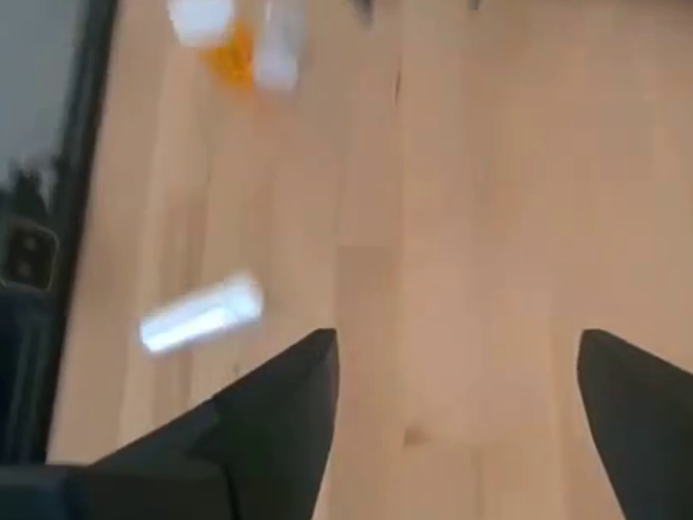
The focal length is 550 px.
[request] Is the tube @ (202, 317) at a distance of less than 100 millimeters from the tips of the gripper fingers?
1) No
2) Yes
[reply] 1)
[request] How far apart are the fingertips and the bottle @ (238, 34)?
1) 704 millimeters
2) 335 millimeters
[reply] 2)
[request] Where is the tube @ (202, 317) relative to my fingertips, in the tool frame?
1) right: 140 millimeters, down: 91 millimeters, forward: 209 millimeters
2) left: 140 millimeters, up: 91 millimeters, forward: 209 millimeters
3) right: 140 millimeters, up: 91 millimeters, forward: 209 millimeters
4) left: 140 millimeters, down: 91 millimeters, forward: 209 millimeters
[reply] 4)
